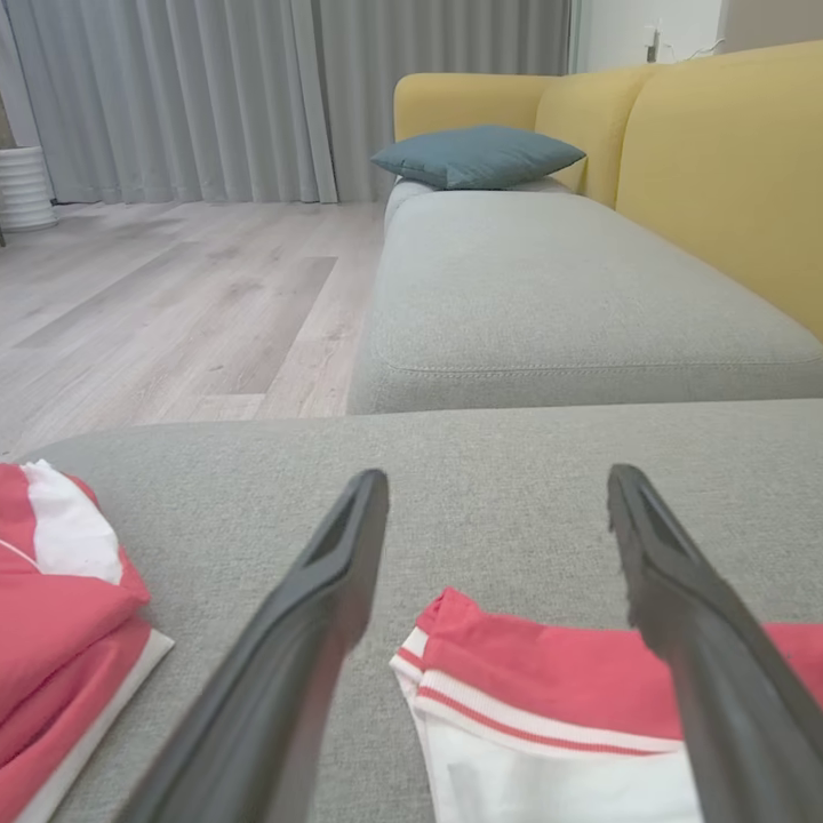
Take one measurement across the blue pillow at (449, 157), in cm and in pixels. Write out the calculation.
Actual span ≈ 65.1 cm
Edges: (373, 157), (583, 157)
Apparent span = 583 - 373 = 210 px
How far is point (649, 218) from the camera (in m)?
1.275
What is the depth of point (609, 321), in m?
0.633
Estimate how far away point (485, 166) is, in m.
1.522
